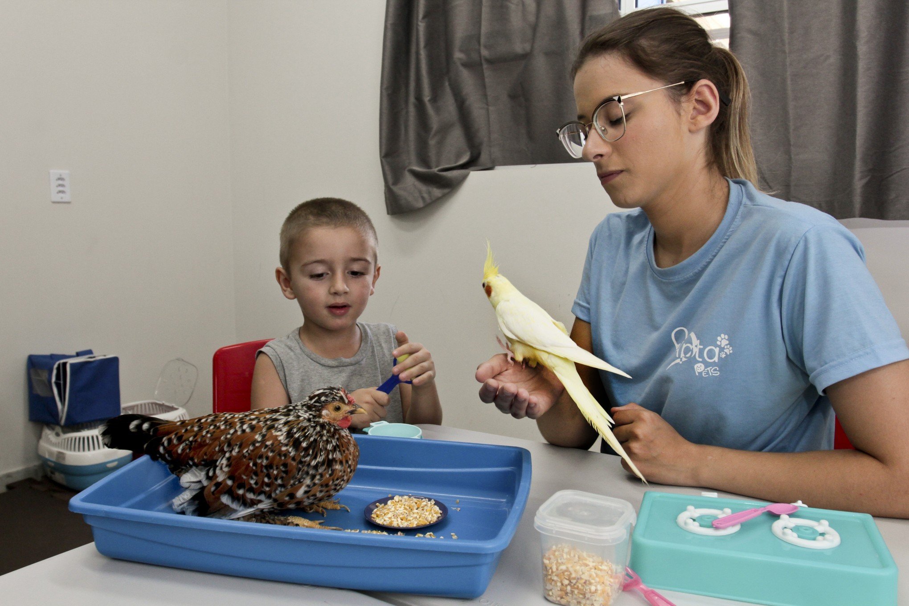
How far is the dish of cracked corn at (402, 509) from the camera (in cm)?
89.6
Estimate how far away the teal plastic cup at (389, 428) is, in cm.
125.9
